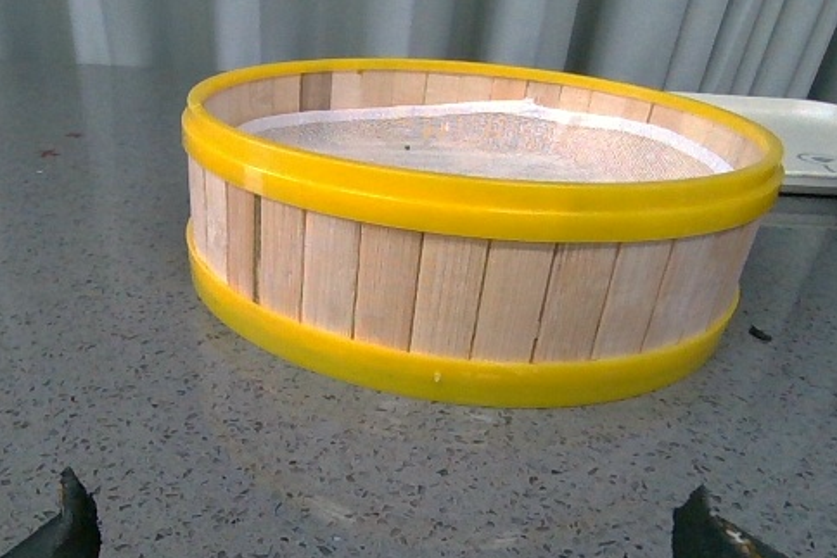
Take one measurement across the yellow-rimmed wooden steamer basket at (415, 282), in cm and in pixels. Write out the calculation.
Real size: about 18.4 cm
Edges: (191, 200), (742, 265)
Size in the image = sqrt((742 - 191)^2 + (265 - 200)^2) = 555 px
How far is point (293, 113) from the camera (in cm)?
34.5
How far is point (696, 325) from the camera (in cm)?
22.0
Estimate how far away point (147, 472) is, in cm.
18.0
